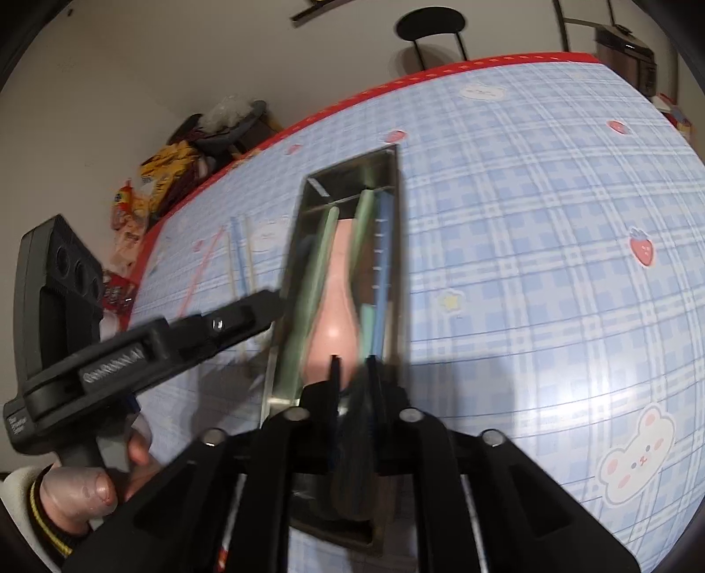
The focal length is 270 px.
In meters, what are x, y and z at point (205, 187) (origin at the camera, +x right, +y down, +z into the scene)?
(-0.337, -0.245, 0.533)

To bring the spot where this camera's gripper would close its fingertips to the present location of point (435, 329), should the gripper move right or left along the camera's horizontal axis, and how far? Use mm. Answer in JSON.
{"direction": "right", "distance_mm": 54}

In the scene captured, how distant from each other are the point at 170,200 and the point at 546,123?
99.9 cm

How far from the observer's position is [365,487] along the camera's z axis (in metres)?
0.125

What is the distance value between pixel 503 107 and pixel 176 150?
1.108 metres

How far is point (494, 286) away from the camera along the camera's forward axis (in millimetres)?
160

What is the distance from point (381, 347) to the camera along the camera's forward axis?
0.167 m

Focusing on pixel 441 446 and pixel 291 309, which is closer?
pixel 441 446

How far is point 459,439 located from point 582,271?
5.74 inches

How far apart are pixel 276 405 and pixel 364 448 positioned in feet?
0.211

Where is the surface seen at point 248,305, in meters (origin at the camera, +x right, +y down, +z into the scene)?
(-0.053, 0.006, 0.134)

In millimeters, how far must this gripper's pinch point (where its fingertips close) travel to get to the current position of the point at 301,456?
66

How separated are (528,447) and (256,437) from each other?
0.144 meters

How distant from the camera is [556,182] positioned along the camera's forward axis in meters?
0.158

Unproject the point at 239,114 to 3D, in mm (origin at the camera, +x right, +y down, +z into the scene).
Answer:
(-421, -681, 806)

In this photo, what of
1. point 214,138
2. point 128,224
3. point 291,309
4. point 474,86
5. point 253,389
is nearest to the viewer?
point 291,309

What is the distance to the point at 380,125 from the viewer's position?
0.295m

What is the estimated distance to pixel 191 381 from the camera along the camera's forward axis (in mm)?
279

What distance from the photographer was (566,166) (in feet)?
0.513

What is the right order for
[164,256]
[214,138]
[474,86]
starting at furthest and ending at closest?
1. [214,138]
2. [164,256]
3. [474,86]

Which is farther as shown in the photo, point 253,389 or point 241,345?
point 241,345

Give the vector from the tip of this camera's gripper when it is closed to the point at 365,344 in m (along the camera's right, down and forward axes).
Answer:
(0.009, -0.004, 0.044)

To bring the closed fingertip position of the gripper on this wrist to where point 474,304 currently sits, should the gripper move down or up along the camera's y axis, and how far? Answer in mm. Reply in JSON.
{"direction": "up", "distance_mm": 29}

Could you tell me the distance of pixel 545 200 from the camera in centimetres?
15.9

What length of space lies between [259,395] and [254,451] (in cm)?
17.4

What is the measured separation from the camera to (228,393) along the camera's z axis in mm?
239
